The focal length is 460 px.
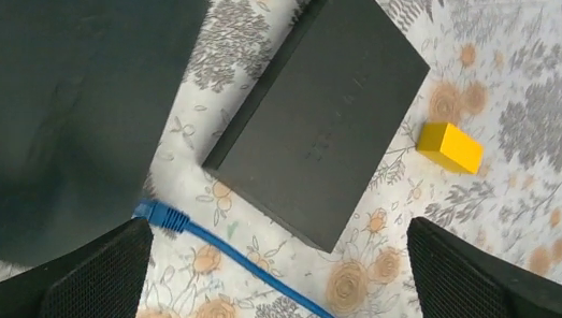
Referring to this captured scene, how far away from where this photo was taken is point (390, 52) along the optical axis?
321 millimetres

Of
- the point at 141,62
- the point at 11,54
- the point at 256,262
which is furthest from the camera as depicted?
the point at 256,262

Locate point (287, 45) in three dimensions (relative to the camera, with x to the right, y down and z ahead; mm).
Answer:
(4, -71, 293)

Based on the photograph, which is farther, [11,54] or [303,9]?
[303,9]

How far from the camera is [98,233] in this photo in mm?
226

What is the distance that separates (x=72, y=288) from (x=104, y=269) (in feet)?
0.054

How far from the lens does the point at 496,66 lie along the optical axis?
1.395ft

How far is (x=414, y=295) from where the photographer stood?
1.247 ft

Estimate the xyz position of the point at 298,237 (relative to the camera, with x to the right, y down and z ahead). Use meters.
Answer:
(0.012, 0.053, 0.308)

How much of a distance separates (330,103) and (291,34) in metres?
0.051

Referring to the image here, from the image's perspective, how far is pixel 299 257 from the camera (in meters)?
0.318

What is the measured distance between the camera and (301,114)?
0.285 m

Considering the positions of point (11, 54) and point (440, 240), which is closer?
point (440, 240)

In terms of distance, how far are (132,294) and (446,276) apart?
86mm

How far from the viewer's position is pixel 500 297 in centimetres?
8.6

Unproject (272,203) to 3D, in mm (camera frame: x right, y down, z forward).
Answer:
(-5, 27, 276)

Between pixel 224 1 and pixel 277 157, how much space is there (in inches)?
3.95

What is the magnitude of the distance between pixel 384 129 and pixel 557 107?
0.276m

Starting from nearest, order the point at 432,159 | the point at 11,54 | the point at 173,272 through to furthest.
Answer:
1. the point at 11,54
2. the point at 173,272
3. the point at 432,159

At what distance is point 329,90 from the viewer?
295mm

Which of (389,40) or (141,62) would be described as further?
(389,40)

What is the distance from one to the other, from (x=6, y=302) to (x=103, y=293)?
0.031 meters

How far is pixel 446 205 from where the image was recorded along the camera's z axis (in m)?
0.397
